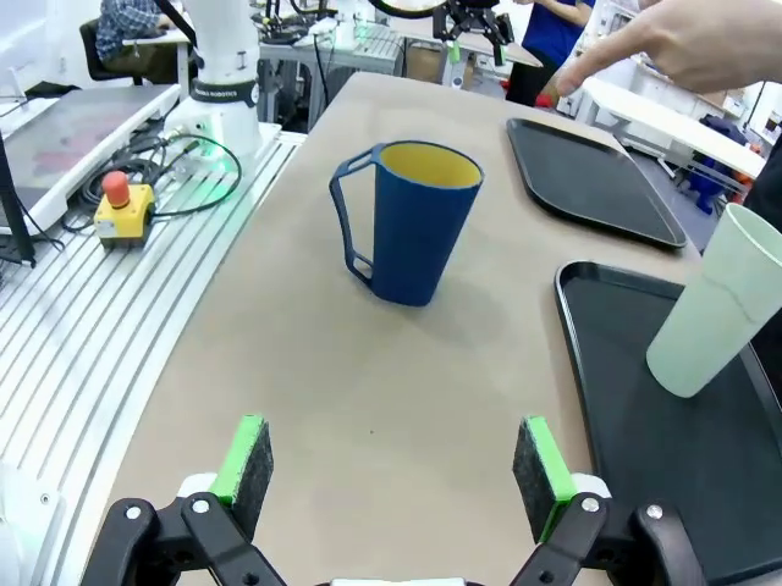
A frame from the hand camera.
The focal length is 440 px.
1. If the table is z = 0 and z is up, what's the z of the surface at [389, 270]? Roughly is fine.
4 centimeters
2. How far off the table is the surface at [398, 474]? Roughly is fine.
0 centimeters
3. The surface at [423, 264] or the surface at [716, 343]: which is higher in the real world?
the surface at [716, 343]
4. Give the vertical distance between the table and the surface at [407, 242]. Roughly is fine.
7 centimeters
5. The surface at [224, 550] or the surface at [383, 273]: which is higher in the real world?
the surface at [224, 550]
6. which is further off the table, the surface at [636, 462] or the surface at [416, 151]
the surface at [416, 151]
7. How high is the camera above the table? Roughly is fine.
25 centimeters
